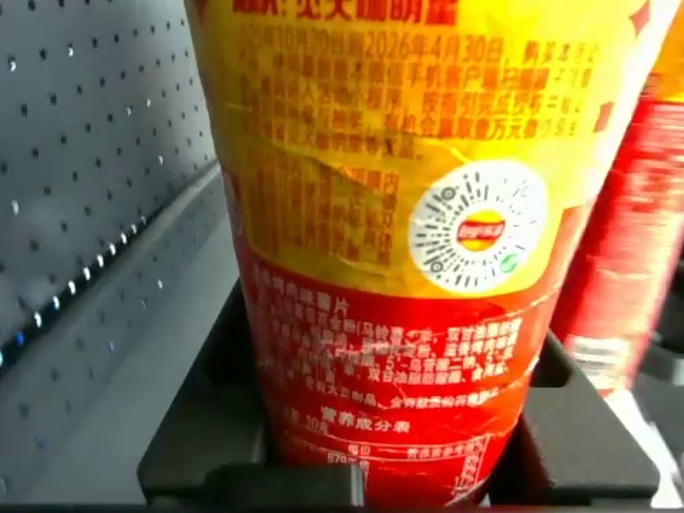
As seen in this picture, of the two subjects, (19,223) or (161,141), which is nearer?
(19,223)

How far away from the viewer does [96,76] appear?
0.875 feet

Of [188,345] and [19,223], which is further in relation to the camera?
[188,345]

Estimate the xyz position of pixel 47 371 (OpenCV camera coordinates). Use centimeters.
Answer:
(-14.6, 5.7, 22.9)

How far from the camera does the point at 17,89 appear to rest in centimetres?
21.7

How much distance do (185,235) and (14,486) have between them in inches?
8.20

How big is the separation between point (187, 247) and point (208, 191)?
2.52 inches

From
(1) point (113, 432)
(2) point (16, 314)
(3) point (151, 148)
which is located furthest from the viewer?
(3) point (151, 148)

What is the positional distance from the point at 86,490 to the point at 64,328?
0.268ft

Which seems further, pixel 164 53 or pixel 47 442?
pixel 164 53

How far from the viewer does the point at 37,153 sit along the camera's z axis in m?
0.231

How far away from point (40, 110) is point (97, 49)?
0.061m

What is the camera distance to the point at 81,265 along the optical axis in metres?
0.258

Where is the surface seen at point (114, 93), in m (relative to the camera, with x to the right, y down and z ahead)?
(-0.138, -0.099, 0.283)

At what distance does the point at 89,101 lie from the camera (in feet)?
0.859

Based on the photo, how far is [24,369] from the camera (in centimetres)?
22.0

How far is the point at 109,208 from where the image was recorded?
0.915 ft

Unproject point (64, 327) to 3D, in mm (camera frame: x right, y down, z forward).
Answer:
(-144, 37, 241)

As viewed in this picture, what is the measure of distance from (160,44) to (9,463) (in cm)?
27.9

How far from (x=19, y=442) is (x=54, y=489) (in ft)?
0.094

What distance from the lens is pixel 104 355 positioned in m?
0.266

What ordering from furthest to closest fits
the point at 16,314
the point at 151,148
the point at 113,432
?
the point at 151,148 > the point at 113,432 > the point at 16,314

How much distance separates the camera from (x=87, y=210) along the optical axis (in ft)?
0.866
